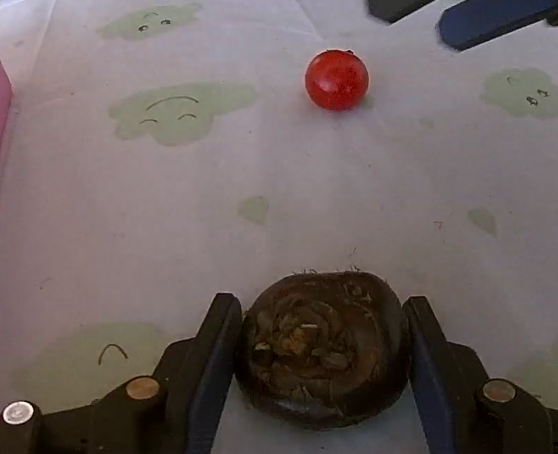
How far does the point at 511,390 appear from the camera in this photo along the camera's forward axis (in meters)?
0.073

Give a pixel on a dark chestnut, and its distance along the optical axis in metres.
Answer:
(323,351), 0.098 metres

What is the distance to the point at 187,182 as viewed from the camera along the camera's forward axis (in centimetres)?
16.2

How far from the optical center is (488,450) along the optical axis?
6.3cm

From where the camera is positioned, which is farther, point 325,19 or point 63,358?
point 325,19

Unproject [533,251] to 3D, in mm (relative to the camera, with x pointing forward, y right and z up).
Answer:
(138, 93, -11)

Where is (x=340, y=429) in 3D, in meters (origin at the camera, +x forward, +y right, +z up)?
(0.107, 0.016, -0.055)

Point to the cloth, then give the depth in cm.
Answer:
(533, 210), 14.9 cm

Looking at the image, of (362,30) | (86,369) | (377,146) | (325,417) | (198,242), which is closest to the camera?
(325,417)

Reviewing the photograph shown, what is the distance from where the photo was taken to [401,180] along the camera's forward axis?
16.0 cm

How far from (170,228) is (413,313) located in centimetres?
8.7

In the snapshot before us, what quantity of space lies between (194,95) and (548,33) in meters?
0.248

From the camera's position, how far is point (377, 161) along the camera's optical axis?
166mm

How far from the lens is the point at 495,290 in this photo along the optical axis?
0.130 meters

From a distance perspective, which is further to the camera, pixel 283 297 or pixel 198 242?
pixel 198 242

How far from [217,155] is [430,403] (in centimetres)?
12.2

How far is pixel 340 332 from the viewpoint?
0.326ft

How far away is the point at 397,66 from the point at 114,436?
206mm

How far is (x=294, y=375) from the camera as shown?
0.097m
